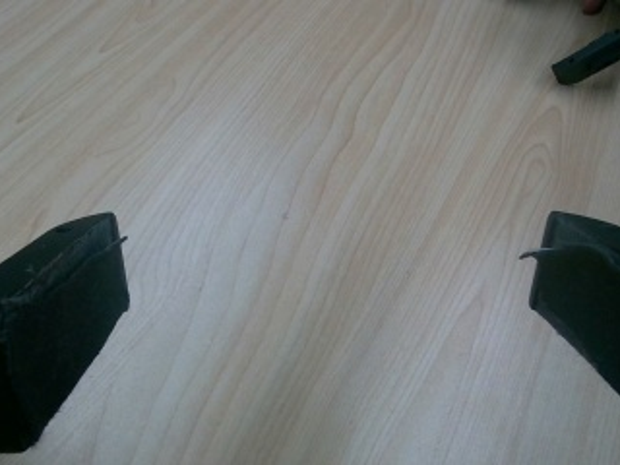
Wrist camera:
camera to point (279,363) longer than camera to point (248,28)? Return a boolean. Answer: false
camera to point (155,152) longer than camera to point (239,431)? Return a boolean. Answer: true
camera to point (93,115) longer than camera to point (254,262)? Return a boolean. Answer: true
If I'm looking through this camera, how far away is point (245,173), in inches? Answer: It's about 9.9 in away.
